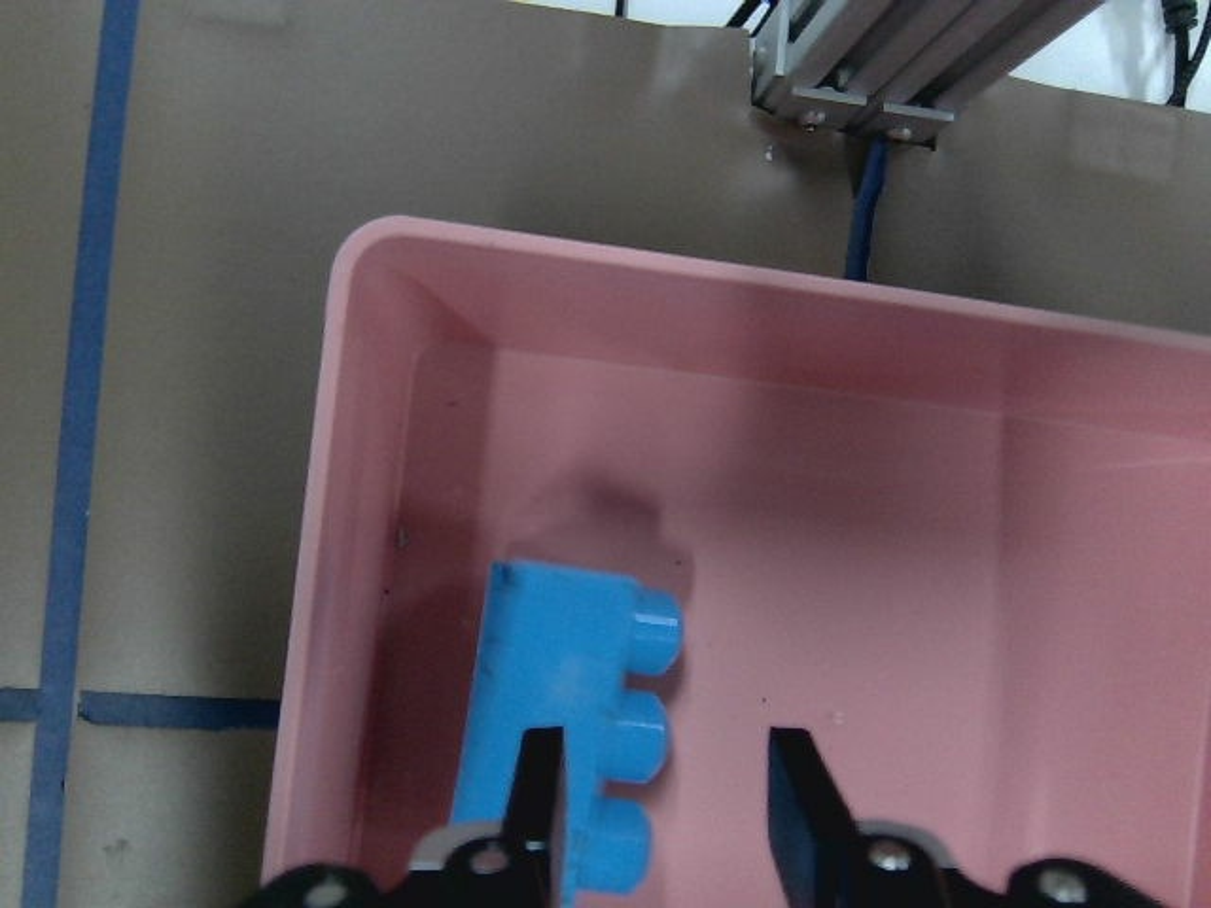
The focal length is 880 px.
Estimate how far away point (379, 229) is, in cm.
18.4
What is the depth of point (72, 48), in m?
0.27
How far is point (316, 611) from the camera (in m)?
0.19
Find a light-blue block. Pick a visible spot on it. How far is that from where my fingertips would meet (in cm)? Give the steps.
Where the fingertips would meet: at (678, 772), depth ≈ 16.0 cm
Light-blue block: at (564, 632), depth ≈ 24.7 cm
Ahead = object depth - fingertip depth = 24.7 - 16.0 = 8.7 cm
Right of the fingertips ≈ -2.5 cm
Down from the fingertips ≈ -0.8 cm
Total distance = sqrt(ahead^2 + right^2 + down^2) = sqrt(8.7^2 + (-2.5)^2 + (-0.8)^2) = 9.1 cm
